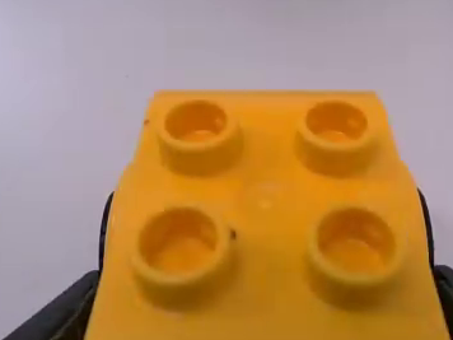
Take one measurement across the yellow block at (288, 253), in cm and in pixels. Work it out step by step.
Actual size ≈ 5.0 cm
Opposite edges: (106, 253), (426, 253)
Size in the image = 426 - 106 = 320 px
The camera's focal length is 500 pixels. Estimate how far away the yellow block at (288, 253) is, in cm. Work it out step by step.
Depth = focal length * actual size / size in the image = 500 * 5.0 / 320 = 7.8 cm
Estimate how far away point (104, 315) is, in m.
0.067
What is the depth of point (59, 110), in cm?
15.6
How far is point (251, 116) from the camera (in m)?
0.098
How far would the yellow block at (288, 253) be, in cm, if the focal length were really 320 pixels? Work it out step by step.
Depth = focal length * actual size / size in the image = 320 * 5.0 / 320 = 5.0 cm
